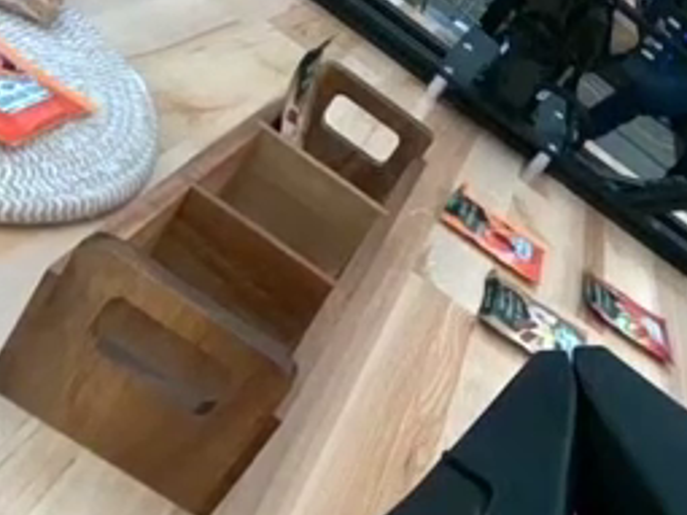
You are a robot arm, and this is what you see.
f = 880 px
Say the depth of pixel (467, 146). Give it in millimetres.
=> around 674 mm
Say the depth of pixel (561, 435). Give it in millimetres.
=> around 78 mm
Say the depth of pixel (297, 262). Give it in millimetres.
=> around 328 mm
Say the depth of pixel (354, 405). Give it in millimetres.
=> around 365 mm
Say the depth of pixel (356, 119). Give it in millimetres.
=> around 594 mm
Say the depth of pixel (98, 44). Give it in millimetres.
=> around 454 mm
